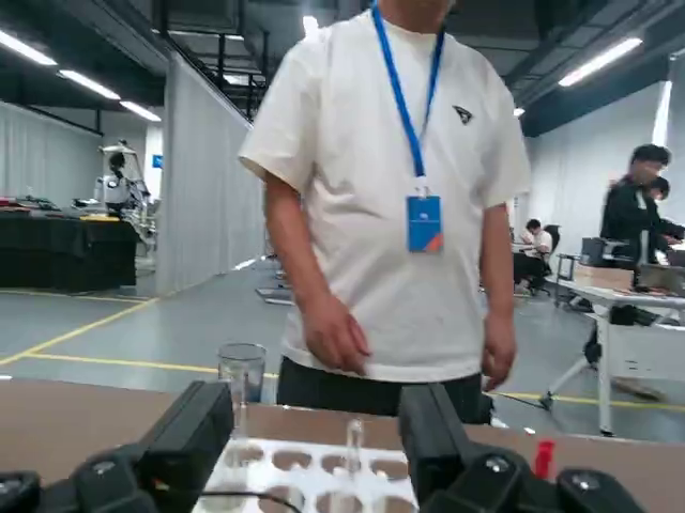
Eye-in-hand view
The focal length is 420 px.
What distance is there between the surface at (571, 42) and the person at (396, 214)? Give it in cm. 595 cm
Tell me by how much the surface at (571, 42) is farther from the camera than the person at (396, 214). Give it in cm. 454 cm
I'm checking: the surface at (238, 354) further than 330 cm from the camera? Nope
